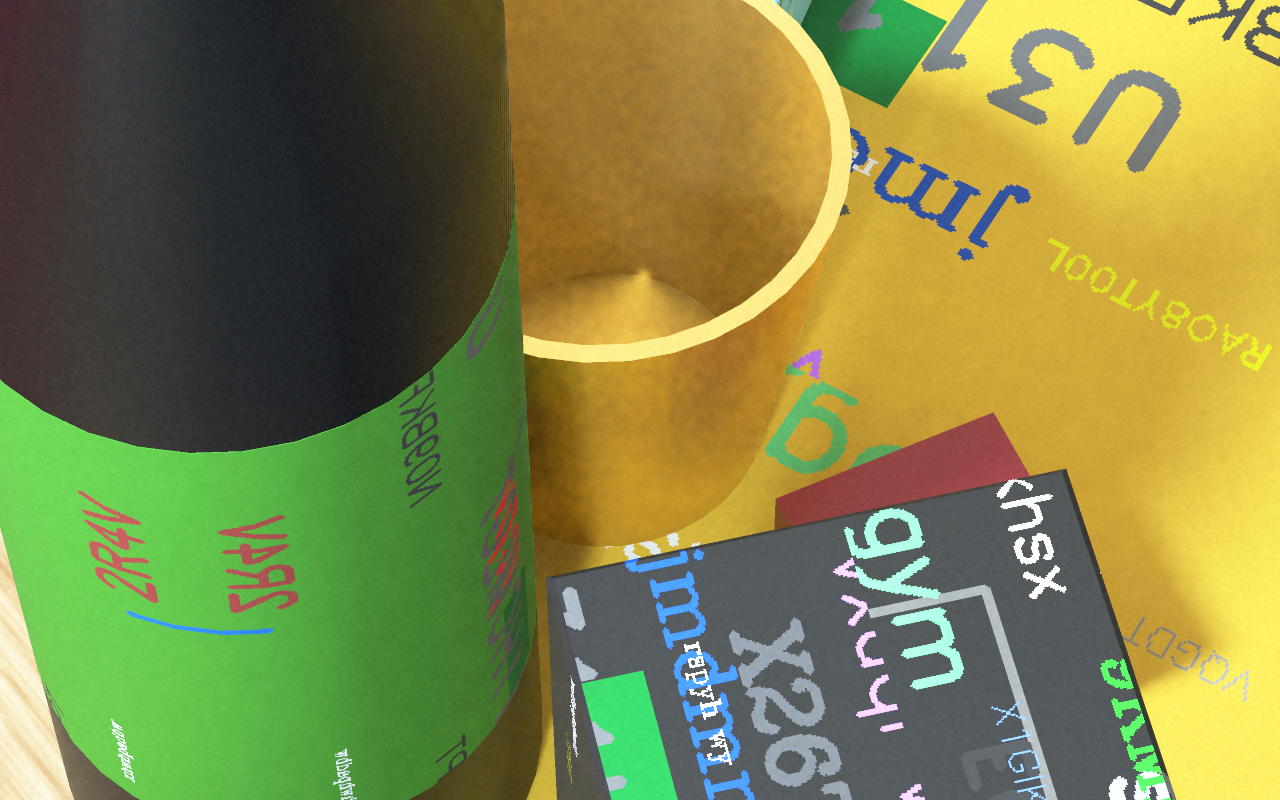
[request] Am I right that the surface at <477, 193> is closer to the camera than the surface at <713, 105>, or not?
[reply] Yes
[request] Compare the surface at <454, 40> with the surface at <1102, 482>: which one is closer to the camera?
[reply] surface at <454, 40>
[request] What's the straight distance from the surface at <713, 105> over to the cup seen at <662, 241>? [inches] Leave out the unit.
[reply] 1.5
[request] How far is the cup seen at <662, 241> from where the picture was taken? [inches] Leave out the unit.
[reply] 28.6
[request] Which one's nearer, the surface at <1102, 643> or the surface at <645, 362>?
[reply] surface at <1102, 643>
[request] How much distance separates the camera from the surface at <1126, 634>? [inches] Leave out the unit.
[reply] 27.7
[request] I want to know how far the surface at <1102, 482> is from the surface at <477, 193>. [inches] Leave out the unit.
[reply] 8.3
